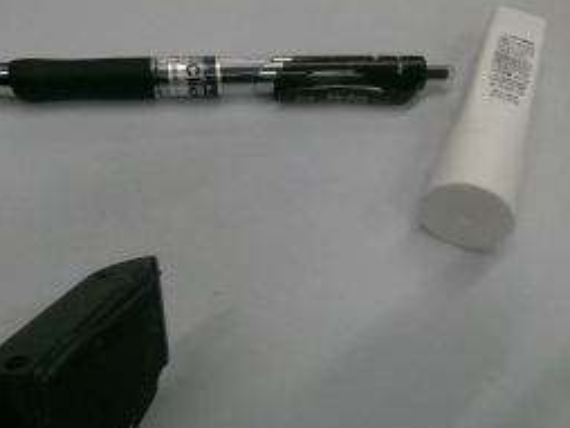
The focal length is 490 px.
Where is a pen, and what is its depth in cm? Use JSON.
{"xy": [301, 79], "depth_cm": 15.2}
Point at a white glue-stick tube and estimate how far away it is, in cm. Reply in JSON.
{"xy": [467, 211], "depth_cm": 12.5}
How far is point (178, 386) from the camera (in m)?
0.109
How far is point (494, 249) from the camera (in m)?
0.139
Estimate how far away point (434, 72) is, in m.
0.163
